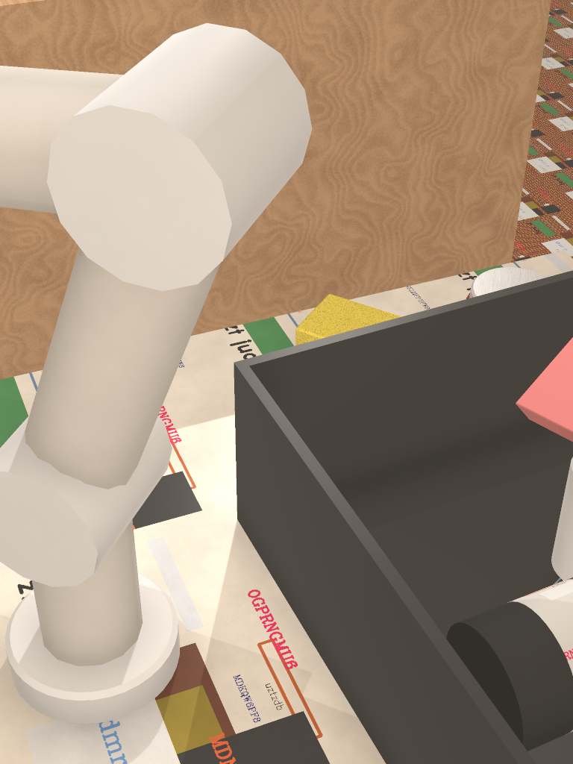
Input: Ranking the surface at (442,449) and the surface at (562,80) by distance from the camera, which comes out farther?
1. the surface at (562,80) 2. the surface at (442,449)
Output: 1
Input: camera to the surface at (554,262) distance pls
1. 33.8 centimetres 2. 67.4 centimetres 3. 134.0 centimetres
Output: 3
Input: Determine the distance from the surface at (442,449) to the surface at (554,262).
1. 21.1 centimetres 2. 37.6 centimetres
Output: 2
